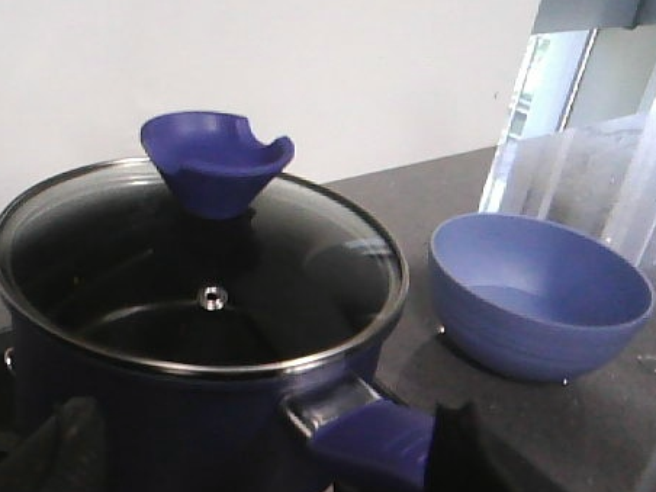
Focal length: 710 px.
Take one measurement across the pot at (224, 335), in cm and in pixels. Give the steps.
Physical size ≈ 15.3 cm
Opposite edges: (15, 354), (405, 290)
Size in the image = √((405 - 15)² + (354 - 290)²) = 395 px
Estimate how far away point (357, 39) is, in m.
0.646
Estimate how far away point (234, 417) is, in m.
0.243
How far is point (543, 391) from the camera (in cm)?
48.5
